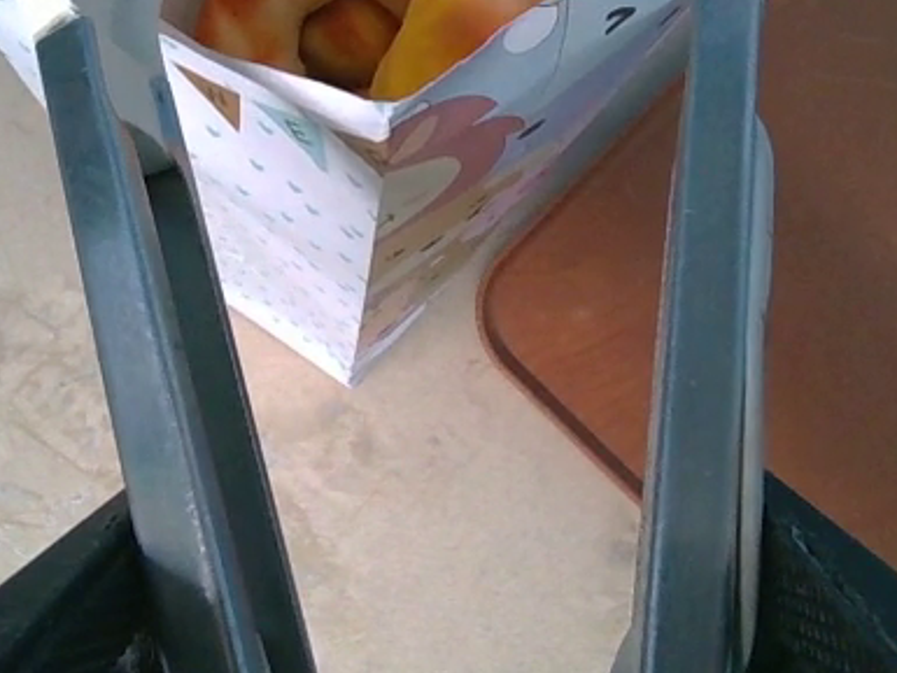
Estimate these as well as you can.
Input: gripper has to go right for the paper bag @ x=322, y=236?
Output: No.
Input: What is the depth gap between the gripper fingertips and the paper bag @ x=322, y=236, along the approach direction only, in inches? Tell me briefly.
Output: Roughly 3.8 in.
